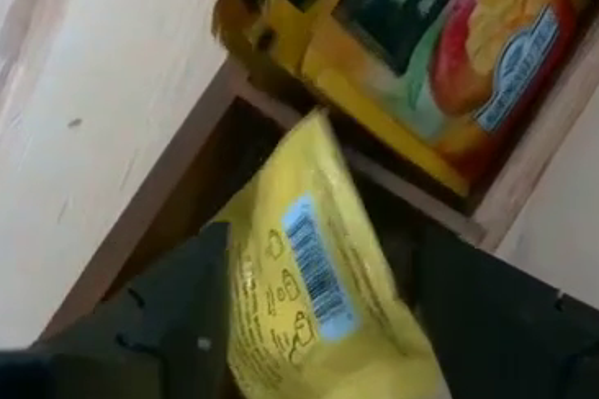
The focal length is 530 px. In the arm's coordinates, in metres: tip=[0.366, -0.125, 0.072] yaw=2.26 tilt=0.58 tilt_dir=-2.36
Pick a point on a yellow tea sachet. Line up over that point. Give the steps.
Yellow tea sachet: pixel (310, 283)
Spot straight below the gripper: (331, 247)
Error right in the picture: about -0.004 m
Error up in the picture: about -0.007 m
Picture right, in the arm's axes = (cos(yaw), sin(yaw)) = (cos(2.26), sin(2.26)) = (-0.636, 0.772)
Picture up, in the arm's axes = (-sin(yaw), cos(yaw)) = (-0.772, -0.636)
Move = error right * picture right + error up * picture up = -0.004 * (-0.636, 0.772) + (-0.007) * (-0.772, -0.636) = (0.008, 0.001) m
Target = tip + move = (0.366, -0.125) + (0.008, 0.001) = (0.374, -0.124) m
Length of the move = sqrt(0.008^2 + 0.001^2) = 0.008 m
Lined up before moving (within 0.02 m)? 0.008 < 0.02, so yes
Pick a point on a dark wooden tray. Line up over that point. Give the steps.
Dark wooden tray: pixel (542, 136)
Spot straight below the gripper: (331, 247)
Error right in the picture: about 0.048 m
Error up in the picture: about 0.025 m
Picture right, in the arm's axes = (cos(yaw), sin(yaw)) = (cos(2.26), sin(2.26)) = (-0.636, 0.772)
Picture up, in the arm's axes = (-sin(yaw), cos(yaw)) = (-0.772, -0.636)
Move = error right * picture right + error up * picture up = 0.048 * (-0.636, 0.772) + 0.025 * (-0.772, -0.636) = (-0.050, 0.021) m
Target = tip + move = (0.366, -0.125) + (-0.050, 0.021) = (0.316, -0.104) m
Length of the move = sqrt((-0.050)^2 + 0.021^2) = 0.054 m
Lined up before moving (within 0.02 m)? 0.054 >= 0.02, so no
